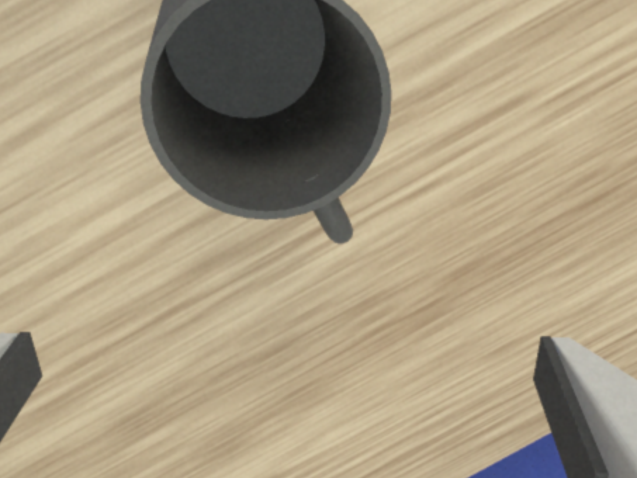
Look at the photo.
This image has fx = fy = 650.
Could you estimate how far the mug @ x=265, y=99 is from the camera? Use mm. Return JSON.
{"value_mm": 295}
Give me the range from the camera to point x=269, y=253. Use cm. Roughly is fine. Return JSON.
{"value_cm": 34}
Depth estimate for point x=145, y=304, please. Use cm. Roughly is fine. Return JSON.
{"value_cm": 34}
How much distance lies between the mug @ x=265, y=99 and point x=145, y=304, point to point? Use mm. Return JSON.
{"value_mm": 123}
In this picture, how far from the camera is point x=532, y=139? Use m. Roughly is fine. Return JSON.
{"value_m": 0.33}
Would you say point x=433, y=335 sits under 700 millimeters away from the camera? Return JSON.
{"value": true}
